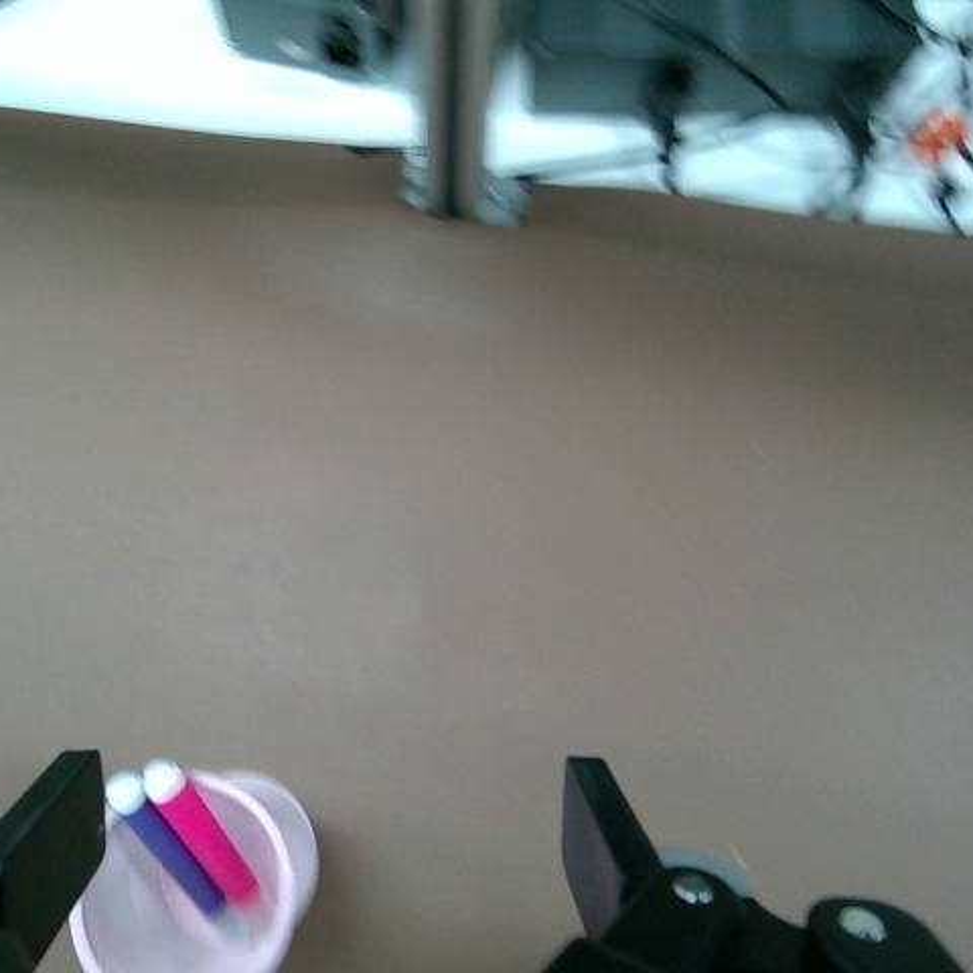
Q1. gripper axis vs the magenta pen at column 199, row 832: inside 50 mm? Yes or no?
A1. no

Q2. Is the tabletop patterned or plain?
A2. The tabletop is a plain, mostly uniform brownish-grey.

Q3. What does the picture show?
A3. A brownish-grey table with a pale cup holding two marker-like pens, black gripper fingers at the bottom, and a metal post and cables in the bright background.

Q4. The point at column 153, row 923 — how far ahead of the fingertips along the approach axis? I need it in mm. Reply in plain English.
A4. Projected onto the approach axis, the distance from the fingertips to the point at column 153, row 923 comes to 140 mm.

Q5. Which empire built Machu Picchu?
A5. The Inca Empire

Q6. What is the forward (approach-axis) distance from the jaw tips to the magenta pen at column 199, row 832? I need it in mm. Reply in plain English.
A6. Looking down the gripper's axis, the fingertips are behind the magenta pen at column 199, row 832 by 134 mm.

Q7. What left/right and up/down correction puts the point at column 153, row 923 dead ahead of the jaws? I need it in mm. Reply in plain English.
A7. The horizontal and vertical correction to target the point at column 153, row 923 is 86 mm to the left and 134 mm down.

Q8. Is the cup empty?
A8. No, it isn't.

